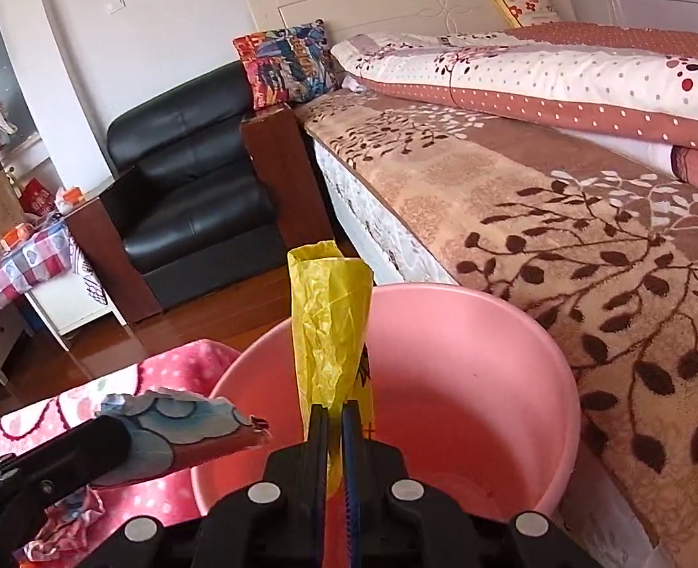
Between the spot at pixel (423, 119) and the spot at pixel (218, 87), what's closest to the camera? the spot at pixel (423, 119)
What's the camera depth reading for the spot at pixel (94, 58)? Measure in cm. approximately 145 cm
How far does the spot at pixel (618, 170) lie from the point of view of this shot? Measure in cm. approximately 37 cm
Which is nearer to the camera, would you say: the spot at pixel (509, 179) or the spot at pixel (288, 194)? the spot at pixel (509, 179)
